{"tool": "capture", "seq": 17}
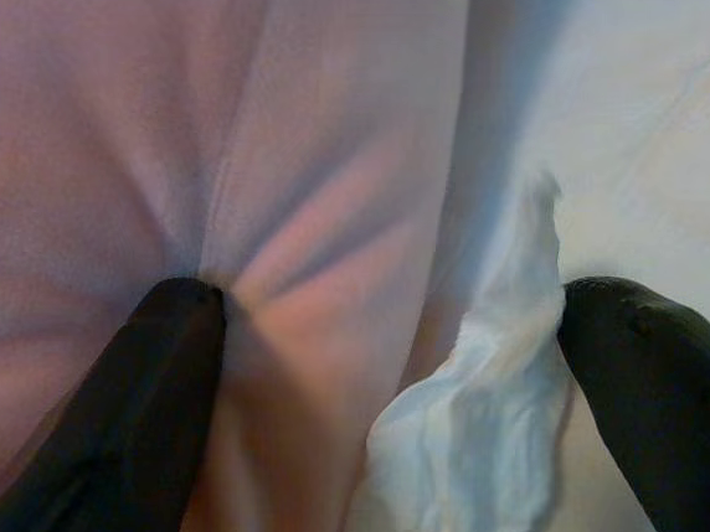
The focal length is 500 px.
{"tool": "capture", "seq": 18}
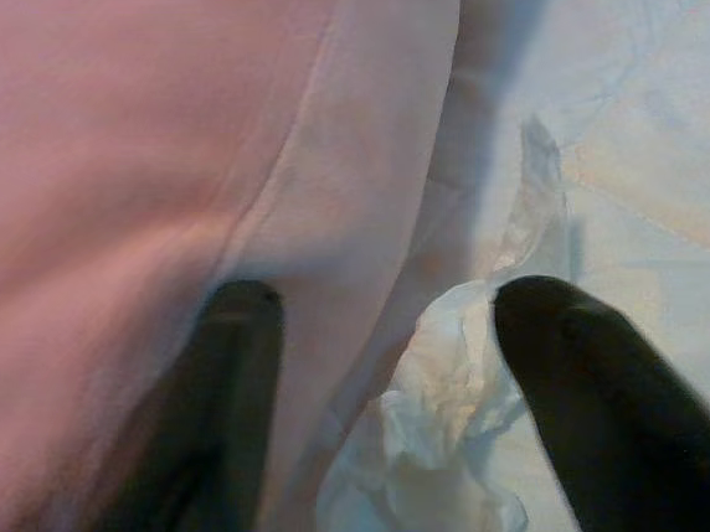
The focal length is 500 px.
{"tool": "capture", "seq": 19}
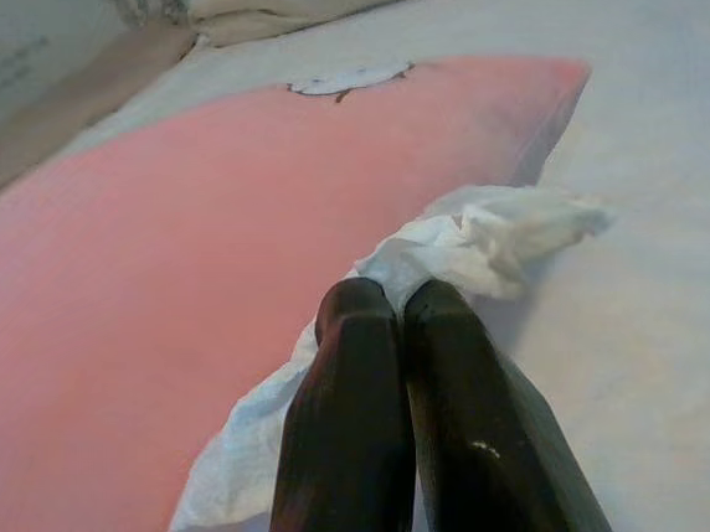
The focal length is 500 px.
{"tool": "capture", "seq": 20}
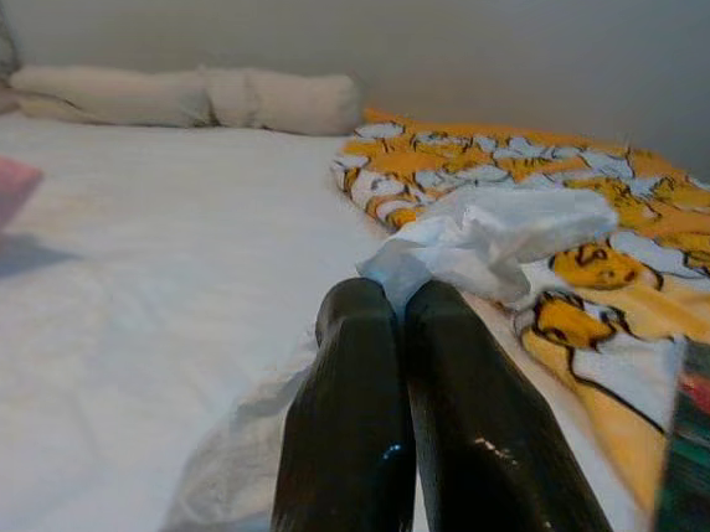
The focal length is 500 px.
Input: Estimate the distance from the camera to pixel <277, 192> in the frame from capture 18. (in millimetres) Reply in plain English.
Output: The distance from the camera to pixel <277, 192> in the frame from capture 18 is 105 millimetres.
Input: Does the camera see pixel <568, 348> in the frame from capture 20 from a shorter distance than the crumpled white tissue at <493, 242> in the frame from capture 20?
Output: no
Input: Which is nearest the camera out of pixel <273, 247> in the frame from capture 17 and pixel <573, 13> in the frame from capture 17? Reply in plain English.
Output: Measured from the camera, the closer of pixel <273, 247> in the frame from capture 17 and pixel <573, 13> in the frame from capture 17 is pixel <273, 247> in the frame from capture 17.
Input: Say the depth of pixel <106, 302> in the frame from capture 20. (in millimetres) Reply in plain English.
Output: Pixel <106, 302> in the frame from capture 20 appears at a camera distance of 460 millimetres.
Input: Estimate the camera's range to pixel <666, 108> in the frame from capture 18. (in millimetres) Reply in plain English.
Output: In camera coordinates, pixel <666, 108> in the frame from capture 18 has a depth of 157 millimetres.
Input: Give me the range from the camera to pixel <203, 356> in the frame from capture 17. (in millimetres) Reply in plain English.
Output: The distance between the camera and pixel <203, 356> in the frame from capture 17 comes out to 81 millimetres.
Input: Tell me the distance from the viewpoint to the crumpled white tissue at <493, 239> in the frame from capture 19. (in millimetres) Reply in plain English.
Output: By my estimate, the crumpled white tissue at <493, 239> in the frame from capture 19 is 109 millimetres from the camera.
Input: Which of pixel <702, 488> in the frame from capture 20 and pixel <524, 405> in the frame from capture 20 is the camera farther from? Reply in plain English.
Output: Out of pixel <702, 488> in the frame from capture 20 and pixel <524, 405> in the frame from capture 20, the one further from the camera is pixel <702, 488> in the frame from capture 20.
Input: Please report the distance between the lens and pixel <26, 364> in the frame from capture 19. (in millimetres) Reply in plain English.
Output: By my estimate, pixel <26, 364> in the frame from capture 19 is 132 millimetres from the camera.
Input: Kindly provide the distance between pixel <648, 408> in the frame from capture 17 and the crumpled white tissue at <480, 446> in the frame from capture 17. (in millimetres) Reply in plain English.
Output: Measured point to point, pixel <648, 408> in the frame from capture 17 and the crumpled white tissue at <480, 446> in the frame from capture 17 are 28 millimetres apart.
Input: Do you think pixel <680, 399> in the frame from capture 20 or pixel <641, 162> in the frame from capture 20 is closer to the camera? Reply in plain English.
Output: Pixel <680, 399> in the frame from capture 20 and pixel <641, 162> in the frame from capture 20 differ in depth, and the closer of them is pixel <680, 399> in the frame from capture 20.
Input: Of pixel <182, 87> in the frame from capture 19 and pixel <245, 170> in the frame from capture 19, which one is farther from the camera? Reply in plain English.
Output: Comparing pixel <245, 170> in the frame from capture 19 with pixel <182, 87> in the frame from capture 19, the object at greater depth is pixel <182, 87> in the frame from capture 19.
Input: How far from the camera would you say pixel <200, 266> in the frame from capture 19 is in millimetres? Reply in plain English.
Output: The photo places pixel <200, 266> in the frame from capture 19 at a depth of 152 millimetres.
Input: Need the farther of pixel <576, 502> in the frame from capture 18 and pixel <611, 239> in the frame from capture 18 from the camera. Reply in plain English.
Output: Given pixel <576, 502> in the frame from capture 18 and pixel <611, 239> in the frame from capture 18, the farther one from the lens is pixel <611, 239> in the frame from capture 18.
